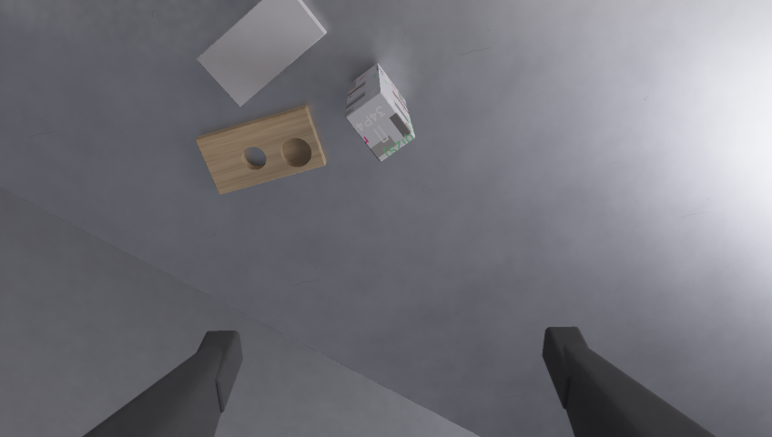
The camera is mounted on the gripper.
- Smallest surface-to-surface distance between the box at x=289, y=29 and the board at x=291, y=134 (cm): 1.7 centimetres
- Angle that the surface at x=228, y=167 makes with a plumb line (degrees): 90 deg
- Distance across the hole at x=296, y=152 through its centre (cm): 2.8 centimetres
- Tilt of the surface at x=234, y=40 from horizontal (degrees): 0 deg
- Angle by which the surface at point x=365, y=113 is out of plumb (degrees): 90 deg
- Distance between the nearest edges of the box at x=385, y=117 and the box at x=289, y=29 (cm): 4.6 centimetres
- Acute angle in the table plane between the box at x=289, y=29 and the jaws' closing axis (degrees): 37 deg
